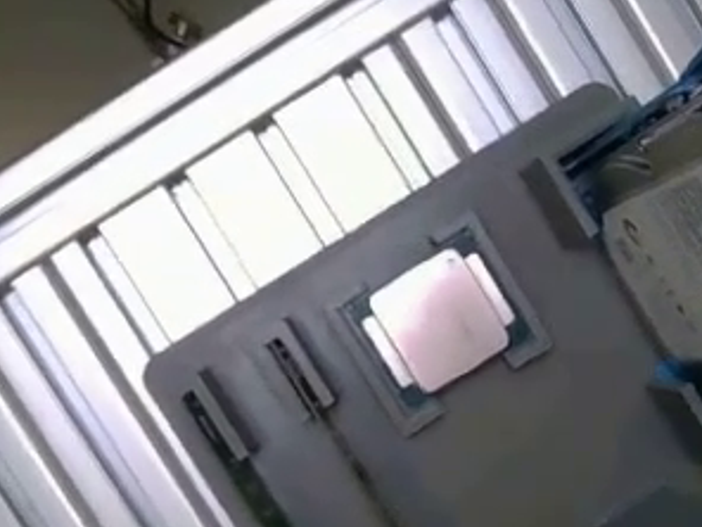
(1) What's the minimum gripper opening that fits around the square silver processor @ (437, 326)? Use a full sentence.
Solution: To fit around the square silver processor @ (437, 326), the fingers should spread 50 millimetres.
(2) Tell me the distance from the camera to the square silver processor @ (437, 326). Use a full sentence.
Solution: The distance between the lens and the square silver processor @ (437, 326) is 338 millimetres.
